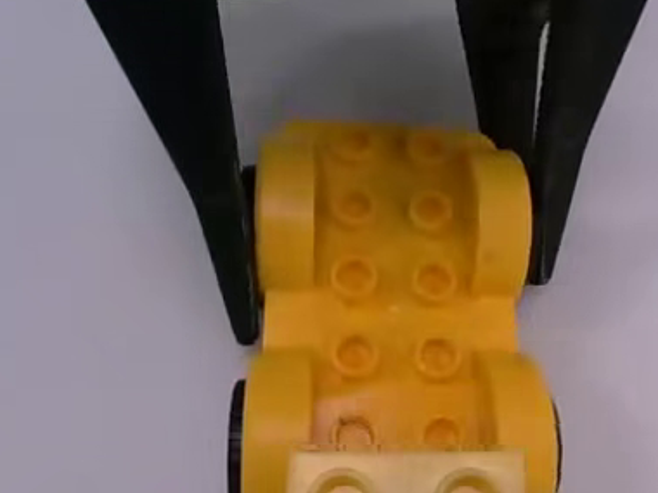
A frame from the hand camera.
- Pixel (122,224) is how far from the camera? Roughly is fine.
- It's about 7 inches away.
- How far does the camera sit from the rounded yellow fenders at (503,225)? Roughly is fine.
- Roughly 5 inches.
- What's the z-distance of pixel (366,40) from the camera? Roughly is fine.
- Pixel (366,40) sits about 8 inches away.
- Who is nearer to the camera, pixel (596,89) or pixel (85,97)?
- Pixel (596,89) is in front.
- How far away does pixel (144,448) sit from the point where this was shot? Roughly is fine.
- Maybe 6 inches.
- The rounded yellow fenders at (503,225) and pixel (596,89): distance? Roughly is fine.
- The distance is about 1 inch.
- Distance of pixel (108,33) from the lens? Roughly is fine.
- I'd say 4 inches.
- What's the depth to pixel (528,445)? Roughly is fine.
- Close to 4 inches.
